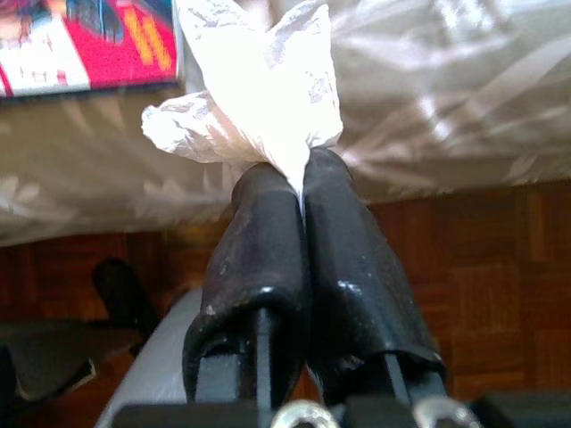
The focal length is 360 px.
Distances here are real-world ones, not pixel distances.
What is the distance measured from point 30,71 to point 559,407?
26.0 cm

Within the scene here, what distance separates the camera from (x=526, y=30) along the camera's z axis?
0.22m

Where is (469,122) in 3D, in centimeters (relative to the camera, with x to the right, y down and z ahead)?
(13.1, -6.1, 25.2)

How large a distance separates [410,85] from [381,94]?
0.02 m

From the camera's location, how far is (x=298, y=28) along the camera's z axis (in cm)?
9.4

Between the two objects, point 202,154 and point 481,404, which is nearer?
point 481,404

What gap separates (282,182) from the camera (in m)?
0.07

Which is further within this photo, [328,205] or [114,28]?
[114,28]

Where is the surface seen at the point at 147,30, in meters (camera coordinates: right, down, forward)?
(-0.077, -0.100, 0.199)

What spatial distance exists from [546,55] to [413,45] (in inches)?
3.48

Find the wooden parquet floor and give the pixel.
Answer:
(482,277)

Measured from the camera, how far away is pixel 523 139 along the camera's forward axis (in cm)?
26.8

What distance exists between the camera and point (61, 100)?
211 millimetres

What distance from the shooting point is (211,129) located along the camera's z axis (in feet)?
0.32

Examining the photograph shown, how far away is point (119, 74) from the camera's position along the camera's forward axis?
7.97 inches

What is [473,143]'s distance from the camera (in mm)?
265

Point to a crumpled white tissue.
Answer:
[254,94]

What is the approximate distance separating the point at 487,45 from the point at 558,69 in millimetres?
54

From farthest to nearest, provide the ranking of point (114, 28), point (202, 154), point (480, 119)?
point (480, 119) → point (114, 28) → point (202, 154)
